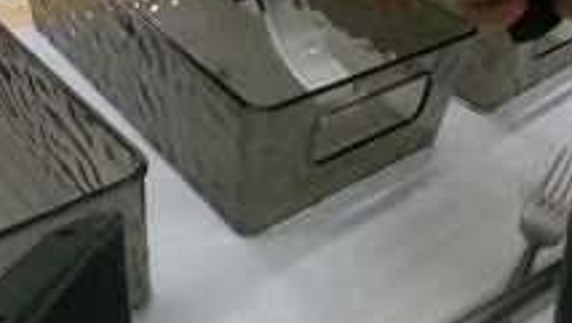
**Question:** Please give distance of the fork at [543, 225] from the spot at pixel [25, 169]. Report lengths in m.
**Answer:** 0.275m

**Question:** What's the as-the-crow-flies distance from the spot at pixel [49, 164] to the spot at pixel [102, 238]? Report lengths in m.
**Answer:** 0.217m

**Question:** how far away is the spot at pixel [14, 302] from the camera in this shot
Report lengths in m.
**Answer:** 0.069m

**Question:** Can you tell how far the fork at [543, 225] is from the camera? Report lengths in m.
**Answer:** 0.307m

